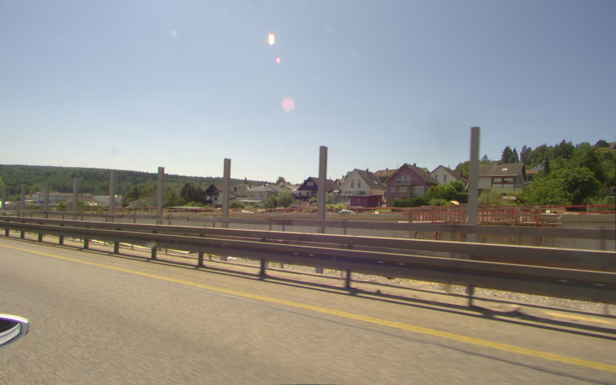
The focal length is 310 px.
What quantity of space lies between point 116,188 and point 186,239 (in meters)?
15.2

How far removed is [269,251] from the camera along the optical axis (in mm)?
6308

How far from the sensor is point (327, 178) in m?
11.7

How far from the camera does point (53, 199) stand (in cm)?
2473

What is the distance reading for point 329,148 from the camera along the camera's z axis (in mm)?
11728

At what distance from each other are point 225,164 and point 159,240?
253 inches

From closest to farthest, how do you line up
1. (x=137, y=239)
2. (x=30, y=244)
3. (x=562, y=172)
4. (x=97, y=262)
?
1. (x=97, y=262)
2. (x=137, y=239)
3. (x=30, y=244)
4. (x=562, y=172)

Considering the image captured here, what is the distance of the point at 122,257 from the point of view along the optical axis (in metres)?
8.80

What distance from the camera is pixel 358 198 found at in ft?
236

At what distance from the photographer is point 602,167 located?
71.3 meters

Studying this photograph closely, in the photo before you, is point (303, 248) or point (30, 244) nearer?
point (303, 248)

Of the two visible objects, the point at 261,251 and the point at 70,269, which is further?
the point at 70,269

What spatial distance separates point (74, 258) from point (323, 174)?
792 cm

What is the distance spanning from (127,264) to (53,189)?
75.7ft

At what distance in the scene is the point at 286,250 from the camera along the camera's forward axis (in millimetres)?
5982

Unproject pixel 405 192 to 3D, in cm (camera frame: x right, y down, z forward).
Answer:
(2347, -142, 7652)

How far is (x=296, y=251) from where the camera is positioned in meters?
5.85

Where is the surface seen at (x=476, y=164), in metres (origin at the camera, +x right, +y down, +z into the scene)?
(4.75, -0.93, 8.91)

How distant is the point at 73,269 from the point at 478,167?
10.6 metres

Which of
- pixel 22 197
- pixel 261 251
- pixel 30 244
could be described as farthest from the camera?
pixel 22 197

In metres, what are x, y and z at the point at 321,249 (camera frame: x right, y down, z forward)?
(0.24, 0.87, 5.59)

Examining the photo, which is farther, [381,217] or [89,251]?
[381,217]

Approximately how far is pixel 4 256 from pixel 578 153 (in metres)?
97.6
